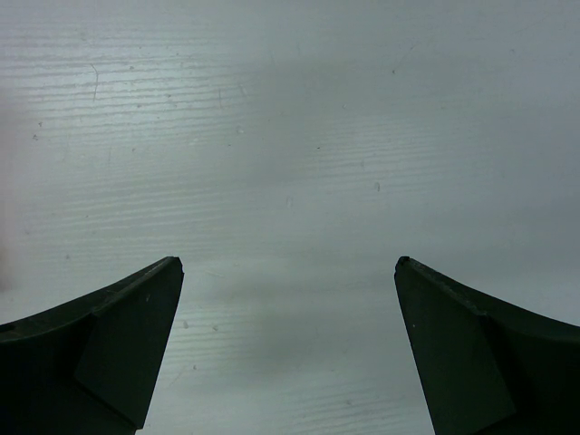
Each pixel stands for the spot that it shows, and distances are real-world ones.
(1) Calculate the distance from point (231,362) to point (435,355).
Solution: 137 mm.
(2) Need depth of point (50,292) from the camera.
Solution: 199 mm.
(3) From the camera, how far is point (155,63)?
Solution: 194 mm.
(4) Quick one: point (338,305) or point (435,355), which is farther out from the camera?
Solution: Point (338,305).
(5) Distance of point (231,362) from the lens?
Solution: 212 mm.
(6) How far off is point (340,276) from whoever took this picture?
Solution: 213 mm.
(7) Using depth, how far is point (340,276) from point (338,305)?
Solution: 18 mm.
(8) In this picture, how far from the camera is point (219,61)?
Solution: 197 mm.
